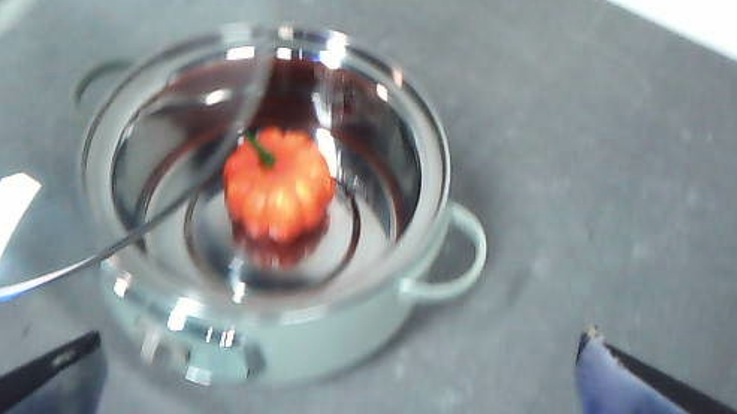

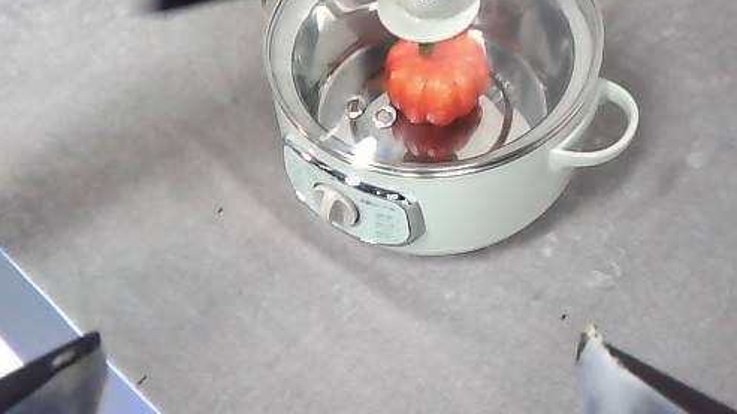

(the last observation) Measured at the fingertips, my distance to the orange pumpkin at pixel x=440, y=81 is 398 mm.
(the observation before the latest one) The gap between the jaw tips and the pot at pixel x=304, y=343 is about 277 mm.
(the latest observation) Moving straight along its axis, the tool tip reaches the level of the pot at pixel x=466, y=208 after 319 mm.
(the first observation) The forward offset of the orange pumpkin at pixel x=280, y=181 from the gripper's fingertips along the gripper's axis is 316 mm.
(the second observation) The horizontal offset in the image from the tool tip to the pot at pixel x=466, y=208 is 86 mm to the right.
